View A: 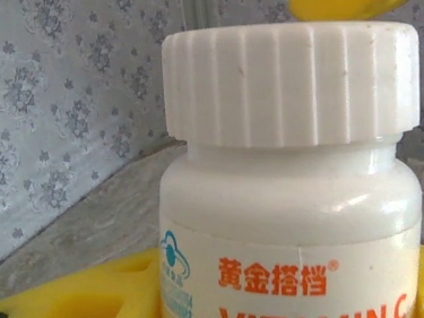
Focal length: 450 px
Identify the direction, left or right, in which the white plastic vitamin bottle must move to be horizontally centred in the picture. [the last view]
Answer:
left
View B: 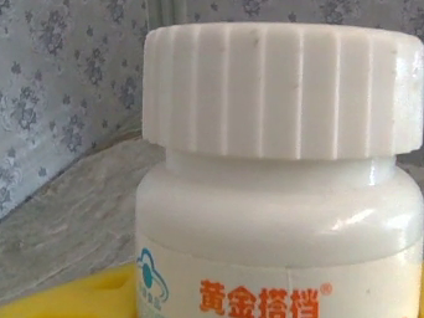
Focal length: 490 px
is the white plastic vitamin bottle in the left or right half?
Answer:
right
